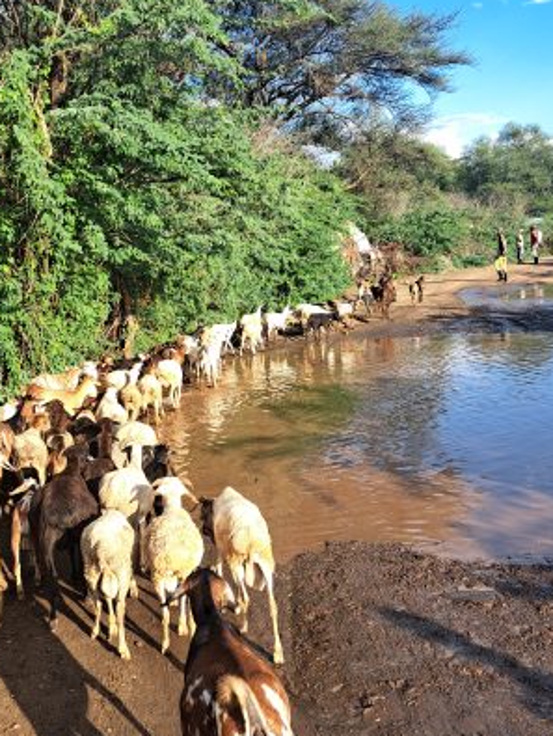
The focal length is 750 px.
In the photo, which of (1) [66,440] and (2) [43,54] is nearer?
(1) [66,440]

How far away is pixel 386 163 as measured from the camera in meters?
37.1

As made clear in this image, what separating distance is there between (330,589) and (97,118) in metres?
8.33

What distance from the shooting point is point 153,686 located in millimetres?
5702

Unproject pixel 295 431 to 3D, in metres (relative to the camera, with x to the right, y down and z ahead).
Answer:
(0.30, 1.03, 12.46)

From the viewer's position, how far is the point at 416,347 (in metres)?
20.4

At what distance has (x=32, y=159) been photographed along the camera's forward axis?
35.7 feet

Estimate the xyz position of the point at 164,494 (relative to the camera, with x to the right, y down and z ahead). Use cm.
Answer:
(-106, 119, 716)

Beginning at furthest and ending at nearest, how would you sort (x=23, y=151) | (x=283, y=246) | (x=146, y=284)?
(x=283, y=246)
(x=146, y=284)
(x=23, y=151)

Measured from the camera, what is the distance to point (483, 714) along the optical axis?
17.1ft

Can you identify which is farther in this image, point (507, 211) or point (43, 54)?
point (507, 211)

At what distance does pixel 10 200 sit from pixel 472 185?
54.9m

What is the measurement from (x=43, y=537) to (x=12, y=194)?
6.67 m

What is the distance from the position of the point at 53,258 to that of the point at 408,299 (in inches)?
771

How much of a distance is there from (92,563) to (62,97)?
1042cm

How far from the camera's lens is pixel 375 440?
1175cm

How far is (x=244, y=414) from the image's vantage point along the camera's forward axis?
45.1 feet

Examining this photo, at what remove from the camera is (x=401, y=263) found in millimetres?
36161

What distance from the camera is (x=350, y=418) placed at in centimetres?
1318

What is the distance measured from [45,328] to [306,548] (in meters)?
6.94

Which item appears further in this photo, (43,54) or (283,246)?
(283,246)

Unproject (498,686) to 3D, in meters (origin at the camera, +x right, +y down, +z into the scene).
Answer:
(1.58, 2.27, 5.50)

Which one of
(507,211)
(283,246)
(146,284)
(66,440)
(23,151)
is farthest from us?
(507,211)
